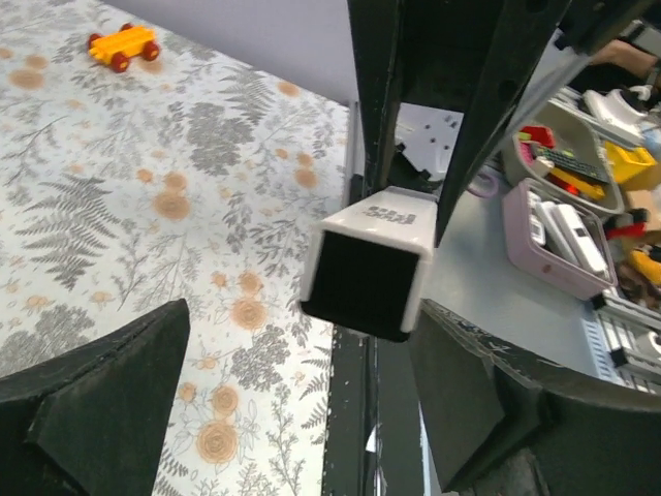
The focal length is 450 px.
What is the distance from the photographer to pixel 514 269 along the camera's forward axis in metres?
0.791

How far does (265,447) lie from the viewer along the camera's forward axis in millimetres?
441

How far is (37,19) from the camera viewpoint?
25.00 inches

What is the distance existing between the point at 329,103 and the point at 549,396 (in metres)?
0.820

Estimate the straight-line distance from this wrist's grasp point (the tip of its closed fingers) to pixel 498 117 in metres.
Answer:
0.115

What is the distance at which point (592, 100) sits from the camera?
1.372 metres

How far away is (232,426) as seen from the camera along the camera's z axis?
0.438m

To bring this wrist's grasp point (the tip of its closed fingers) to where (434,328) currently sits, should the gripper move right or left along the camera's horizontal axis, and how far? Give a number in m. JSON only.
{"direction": "right", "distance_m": 0.039}

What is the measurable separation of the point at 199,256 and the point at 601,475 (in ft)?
1.676

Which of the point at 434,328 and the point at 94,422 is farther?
the point at 434,328

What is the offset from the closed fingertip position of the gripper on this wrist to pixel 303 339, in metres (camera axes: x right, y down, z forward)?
(-0.022, 0.089, 0.381)

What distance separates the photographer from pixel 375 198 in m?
0.171

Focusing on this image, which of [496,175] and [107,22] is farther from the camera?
[496,175]

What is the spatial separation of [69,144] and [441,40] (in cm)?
50.9

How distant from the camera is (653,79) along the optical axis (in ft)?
4.282

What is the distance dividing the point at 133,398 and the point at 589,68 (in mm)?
1665

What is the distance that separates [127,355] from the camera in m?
0.093

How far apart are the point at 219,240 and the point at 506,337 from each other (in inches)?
17.72

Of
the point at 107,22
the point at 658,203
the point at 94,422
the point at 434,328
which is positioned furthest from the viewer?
the point at 658,203

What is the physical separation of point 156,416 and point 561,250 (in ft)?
2.747

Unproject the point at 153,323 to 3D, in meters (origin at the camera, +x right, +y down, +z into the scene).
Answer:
(-0.046, 0.020, 0.112)

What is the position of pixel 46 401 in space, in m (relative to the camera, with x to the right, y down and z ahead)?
(-0.042, 0.023, 0.063)

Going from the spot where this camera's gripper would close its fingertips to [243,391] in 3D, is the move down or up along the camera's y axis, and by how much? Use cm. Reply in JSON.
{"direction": "down", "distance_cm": 13.1}

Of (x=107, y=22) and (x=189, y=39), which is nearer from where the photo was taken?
(x=107, y=22)

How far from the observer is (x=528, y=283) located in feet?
2.577

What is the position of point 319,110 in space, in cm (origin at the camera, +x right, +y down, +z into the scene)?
(-2.1, -25.1, 81.1)

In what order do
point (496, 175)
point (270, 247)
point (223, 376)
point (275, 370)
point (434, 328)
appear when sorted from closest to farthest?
point (434, 328)
point (223, 376)
point (275, 370)
point (270, 247)
point (496, 175)
